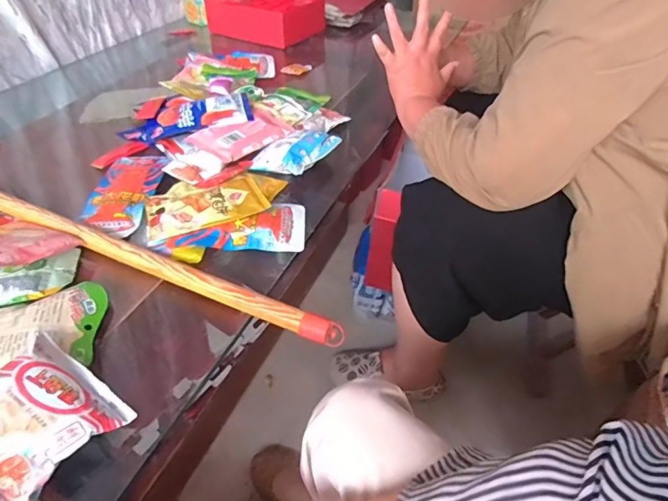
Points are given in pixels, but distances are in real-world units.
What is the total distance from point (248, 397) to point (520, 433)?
57.0cm

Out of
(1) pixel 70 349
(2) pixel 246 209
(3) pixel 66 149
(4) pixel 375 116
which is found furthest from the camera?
(4) pixel 375 116

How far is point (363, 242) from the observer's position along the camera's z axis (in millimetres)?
1051

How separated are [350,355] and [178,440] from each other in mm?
383

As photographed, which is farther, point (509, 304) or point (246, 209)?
point (509, 304)

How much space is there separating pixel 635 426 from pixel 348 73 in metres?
1.190

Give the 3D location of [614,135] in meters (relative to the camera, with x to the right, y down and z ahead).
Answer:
(0.353, -0.144, 0.557)

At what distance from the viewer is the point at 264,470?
2.594ft

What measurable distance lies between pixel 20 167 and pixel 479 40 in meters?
0.993

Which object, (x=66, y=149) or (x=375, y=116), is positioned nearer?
(x=66, y=149)

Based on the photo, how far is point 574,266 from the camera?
0.585 meters

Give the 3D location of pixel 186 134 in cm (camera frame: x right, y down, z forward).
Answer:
(-23.5, -18.5, 70.8)

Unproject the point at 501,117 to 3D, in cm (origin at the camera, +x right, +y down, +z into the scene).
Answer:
(20.0, -15.9, 52.9)

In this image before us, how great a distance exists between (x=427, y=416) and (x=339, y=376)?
0.200 metres

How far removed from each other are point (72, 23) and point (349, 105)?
70.4 cm

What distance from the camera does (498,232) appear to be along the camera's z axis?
1.955 ft

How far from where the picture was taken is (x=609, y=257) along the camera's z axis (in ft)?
1.903

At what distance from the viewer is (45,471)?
346 mm

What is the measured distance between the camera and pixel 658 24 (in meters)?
0.441

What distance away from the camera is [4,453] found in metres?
0.342

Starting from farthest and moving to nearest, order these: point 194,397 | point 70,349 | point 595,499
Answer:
point 194,397, point 70,349, point 595,499

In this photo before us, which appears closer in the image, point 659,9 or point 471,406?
point 659,9

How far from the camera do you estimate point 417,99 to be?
2.397ft
